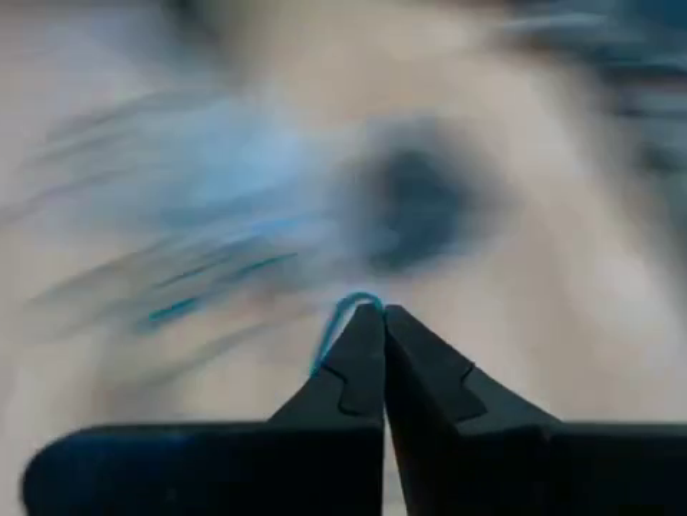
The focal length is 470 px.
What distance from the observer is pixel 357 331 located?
90 mm

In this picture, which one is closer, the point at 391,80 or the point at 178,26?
the point at 178,26

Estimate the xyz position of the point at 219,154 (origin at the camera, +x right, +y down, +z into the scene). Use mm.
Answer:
(-98, -82, 367)

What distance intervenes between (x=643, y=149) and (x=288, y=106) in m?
0.439

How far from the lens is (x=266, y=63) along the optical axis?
439 millimetres

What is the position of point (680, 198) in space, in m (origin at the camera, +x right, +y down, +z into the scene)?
(0.397, -0.070, 0.542)

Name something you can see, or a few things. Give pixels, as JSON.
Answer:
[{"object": "single teal band", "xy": [337, 313]}]

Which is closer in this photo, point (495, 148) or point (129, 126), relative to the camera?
point (129, 126)

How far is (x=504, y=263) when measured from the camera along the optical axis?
400 millimetres

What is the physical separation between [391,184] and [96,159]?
0.221 meters

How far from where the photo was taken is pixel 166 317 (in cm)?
29.0

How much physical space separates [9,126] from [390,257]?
0.288 m

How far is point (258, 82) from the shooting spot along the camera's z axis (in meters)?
0.423

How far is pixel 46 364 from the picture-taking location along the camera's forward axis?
0.841 feet

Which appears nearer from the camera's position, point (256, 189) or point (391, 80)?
point (256, 189)

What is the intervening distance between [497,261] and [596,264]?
0.364 feet

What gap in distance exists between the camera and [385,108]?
458mm

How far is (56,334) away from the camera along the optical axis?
0.266m
